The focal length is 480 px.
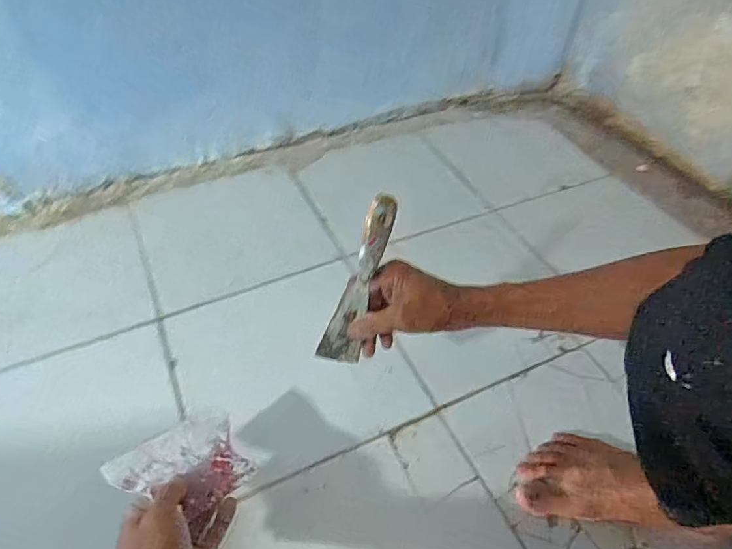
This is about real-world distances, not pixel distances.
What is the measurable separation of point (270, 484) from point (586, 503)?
0.355 metres

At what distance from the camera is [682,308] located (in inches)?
12.99

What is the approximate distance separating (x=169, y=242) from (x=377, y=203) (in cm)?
50.3

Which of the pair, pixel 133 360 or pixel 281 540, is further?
pixel 133 360

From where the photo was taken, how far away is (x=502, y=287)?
47.3 cm

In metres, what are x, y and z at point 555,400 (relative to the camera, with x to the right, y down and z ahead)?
(0.251, 0.167, 0.634)

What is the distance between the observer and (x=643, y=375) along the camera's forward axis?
352 millimetres

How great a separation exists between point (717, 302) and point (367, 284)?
11.03 inches

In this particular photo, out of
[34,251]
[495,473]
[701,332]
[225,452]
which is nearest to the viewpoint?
[701,332]

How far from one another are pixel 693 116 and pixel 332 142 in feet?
2.342

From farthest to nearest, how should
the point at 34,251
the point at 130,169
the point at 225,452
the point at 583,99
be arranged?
the point at 583,99 > the point at 130,169 > the point at 34,251 > the point at 225,452

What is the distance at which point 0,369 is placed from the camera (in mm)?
649

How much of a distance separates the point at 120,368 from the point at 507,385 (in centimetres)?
53.7

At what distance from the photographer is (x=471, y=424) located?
611 mm

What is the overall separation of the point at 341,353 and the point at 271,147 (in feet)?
2.039

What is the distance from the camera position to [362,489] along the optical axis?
0.552 m

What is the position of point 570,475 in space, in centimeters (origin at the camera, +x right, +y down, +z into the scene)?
(23.2, 22.9, 54.2)

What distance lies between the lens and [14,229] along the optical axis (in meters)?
0.817

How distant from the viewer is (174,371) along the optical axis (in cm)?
65.1

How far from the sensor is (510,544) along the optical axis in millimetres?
521

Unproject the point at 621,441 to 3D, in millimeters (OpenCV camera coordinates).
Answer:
(316, 206, 591)

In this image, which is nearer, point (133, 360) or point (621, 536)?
point (621, 536)

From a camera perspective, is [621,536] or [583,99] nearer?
[621,536]
